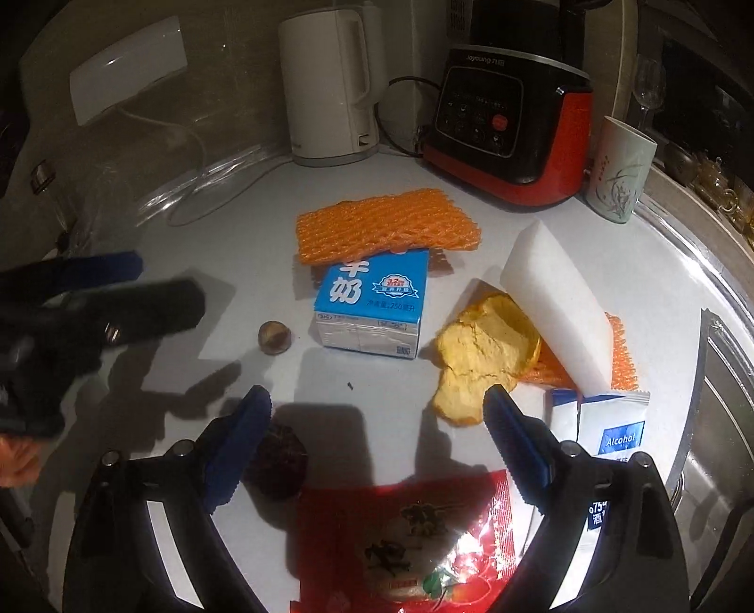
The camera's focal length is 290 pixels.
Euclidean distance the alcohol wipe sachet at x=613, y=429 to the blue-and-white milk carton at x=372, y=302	6.9 in
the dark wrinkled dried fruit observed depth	5.3 in
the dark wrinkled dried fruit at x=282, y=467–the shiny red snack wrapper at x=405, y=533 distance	3.0 in
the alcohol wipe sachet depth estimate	4.9 in
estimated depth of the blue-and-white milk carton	6.6 in
